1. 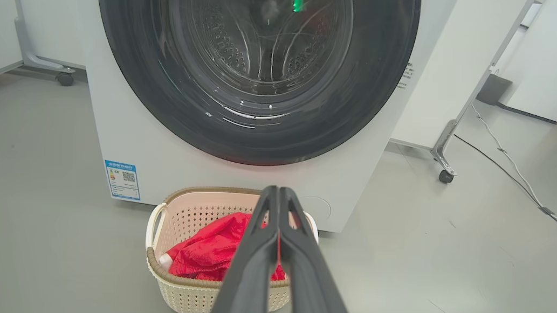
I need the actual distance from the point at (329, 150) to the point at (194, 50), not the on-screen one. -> It's about 27.0 cm.
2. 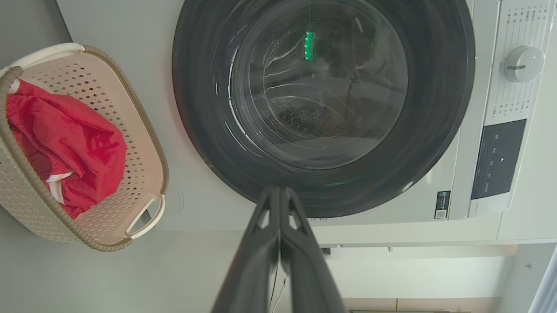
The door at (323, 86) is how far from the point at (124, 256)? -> I'd say 50.1 cm.
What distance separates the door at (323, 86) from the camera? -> Estimated at 41.6 cm.
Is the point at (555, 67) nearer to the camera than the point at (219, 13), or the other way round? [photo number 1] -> The point at (219, 13) is nearer.
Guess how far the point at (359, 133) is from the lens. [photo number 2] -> Roughly 42.4 cm.
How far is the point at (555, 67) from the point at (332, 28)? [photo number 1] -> ~271.2 cm
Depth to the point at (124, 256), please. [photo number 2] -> Maybe 52.3 cm.
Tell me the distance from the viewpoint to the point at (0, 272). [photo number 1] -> Depth: 39.7 cm.
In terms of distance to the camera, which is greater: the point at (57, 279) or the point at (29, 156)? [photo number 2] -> The point at (57, 279), by depth.
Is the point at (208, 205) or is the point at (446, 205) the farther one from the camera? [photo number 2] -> The point at (208, 205) is further.
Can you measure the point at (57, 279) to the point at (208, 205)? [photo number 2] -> Around 24.8 cm, point to point.
